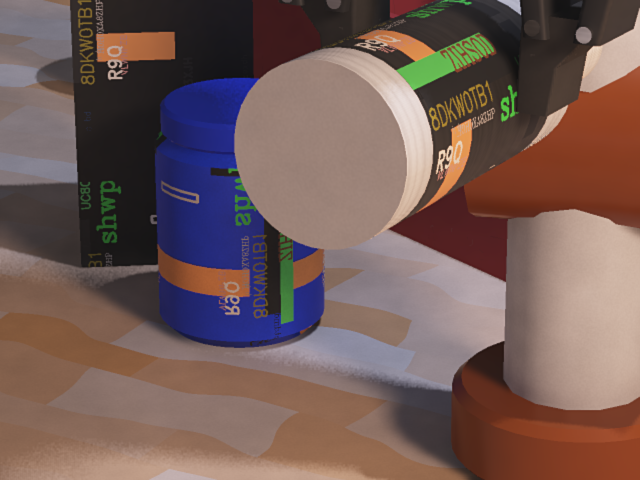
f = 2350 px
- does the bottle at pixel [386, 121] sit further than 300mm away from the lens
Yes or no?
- Yes
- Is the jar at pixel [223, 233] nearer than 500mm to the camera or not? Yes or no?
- No
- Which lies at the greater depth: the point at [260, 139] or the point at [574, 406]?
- The point at [574, 406]
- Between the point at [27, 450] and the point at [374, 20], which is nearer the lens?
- The point at [374, 20]
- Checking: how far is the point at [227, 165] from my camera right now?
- About 1098mm
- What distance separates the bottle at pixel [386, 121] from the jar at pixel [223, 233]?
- About 528mm
